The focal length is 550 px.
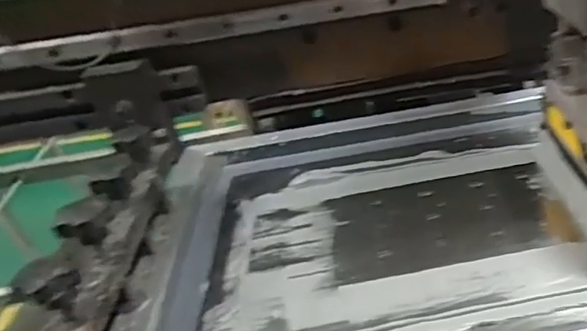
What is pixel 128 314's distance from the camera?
45.3cm

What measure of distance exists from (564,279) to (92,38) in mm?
532

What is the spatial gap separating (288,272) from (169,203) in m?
0.170

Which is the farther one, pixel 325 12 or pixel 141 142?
pixel 325 12

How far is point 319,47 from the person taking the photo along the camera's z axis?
681 millimetres

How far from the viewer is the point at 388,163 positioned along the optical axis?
1.949 ft

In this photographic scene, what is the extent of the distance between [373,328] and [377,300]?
32 millimetres

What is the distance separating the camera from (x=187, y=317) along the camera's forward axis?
0.457 meters

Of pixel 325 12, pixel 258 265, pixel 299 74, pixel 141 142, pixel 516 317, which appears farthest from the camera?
pixel 299 74

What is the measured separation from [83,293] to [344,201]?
248 millimetres

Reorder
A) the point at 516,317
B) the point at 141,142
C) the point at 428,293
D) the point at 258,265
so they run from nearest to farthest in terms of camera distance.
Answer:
the point at 516,317 < the point at 428,293 < the point at 258,265 < the point at 141,142

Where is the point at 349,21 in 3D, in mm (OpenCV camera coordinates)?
(68, -160, 656)

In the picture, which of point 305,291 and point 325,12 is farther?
point 325,12

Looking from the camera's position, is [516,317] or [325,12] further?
[325,12]

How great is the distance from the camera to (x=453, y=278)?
0.420m

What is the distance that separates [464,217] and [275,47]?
1.053ft

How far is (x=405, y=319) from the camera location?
0.394m

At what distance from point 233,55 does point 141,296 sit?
0.321m

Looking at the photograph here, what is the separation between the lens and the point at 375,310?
1.356 ft

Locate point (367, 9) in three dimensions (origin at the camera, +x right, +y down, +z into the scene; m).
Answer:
(0.087, -0.170, 0.641)

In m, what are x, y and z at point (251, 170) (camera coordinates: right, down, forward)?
(-0.042, 0.008, 0.655)

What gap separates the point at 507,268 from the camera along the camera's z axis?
16.51 inches

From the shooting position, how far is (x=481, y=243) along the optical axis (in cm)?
45.5
